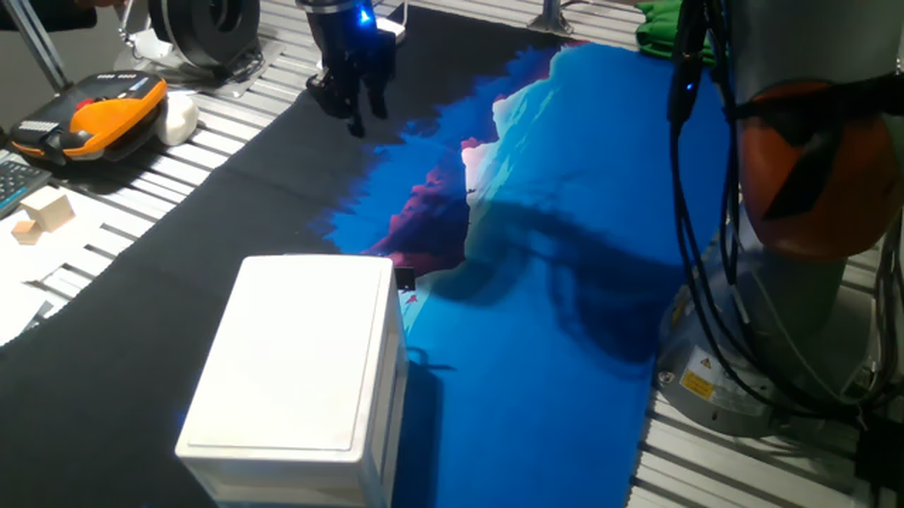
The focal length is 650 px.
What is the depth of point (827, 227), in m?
0.49
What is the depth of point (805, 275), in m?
0.53
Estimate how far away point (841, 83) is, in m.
0.45
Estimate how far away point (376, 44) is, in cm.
77.6
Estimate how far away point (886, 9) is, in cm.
43.2
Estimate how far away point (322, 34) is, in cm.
71.0
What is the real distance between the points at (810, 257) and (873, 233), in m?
0.05
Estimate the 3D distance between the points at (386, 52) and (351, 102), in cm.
8.2
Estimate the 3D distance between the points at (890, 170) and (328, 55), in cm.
54.8
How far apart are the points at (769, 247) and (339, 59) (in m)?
0.49
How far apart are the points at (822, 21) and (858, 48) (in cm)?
3.0
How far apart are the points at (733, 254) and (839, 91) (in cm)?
25.3
